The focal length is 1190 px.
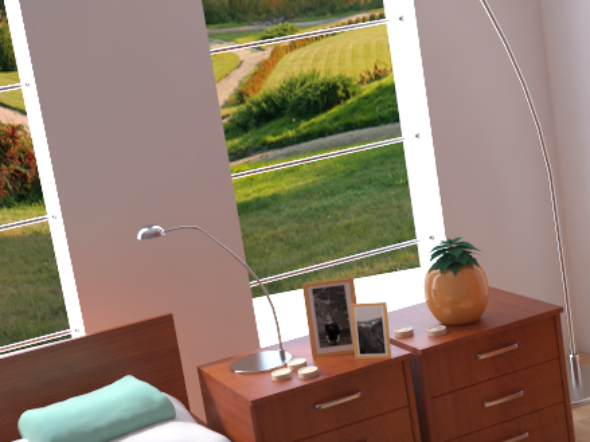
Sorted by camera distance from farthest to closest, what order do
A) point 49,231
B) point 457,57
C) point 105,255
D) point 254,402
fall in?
1. point 49,231
2. point 457,57
3. point 105,255
4. point 254,402

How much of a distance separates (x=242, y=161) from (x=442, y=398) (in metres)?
2.68

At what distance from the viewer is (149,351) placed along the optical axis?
10.4 feet

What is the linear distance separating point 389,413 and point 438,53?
127 centimetres

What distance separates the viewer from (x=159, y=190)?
3.39m

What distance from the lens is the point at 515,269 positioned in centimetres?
393

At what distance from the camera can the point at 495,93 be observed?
3825mm

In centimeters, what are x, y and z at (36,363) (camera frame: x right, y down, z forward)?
(-66, 36, 304)

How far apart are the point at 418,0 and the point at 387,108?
192cm

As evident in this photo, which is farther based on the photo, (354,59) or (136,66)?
(354,59)

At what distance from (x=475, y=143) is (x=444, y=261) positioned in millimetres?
814

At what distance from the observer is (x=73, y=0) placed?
323 centimetres

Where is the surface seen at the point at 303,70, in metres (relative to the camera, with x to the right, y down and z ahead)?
(0.04, -0.69, 5.51)

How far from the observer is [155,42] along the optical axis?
3.34m

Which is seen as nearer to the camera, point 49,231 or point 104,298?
point 104,298

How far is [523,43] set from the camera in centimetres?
385

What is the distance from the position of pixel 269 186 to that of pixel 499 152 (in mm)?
1888

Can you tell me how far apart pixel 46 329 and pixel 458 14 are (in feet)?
8.56

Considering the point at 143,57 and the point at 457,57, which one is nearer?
the point at 143,57

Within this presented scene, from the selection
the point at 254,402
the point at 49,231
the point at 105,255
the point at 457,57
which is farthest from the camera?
the point at 49,231

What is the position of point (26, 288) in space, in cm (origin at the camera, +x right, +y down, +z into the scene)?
(-121, 30, 536)

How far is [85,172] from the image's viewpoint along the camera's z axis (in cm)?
330

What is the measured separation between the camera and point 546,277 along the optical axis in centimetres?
399
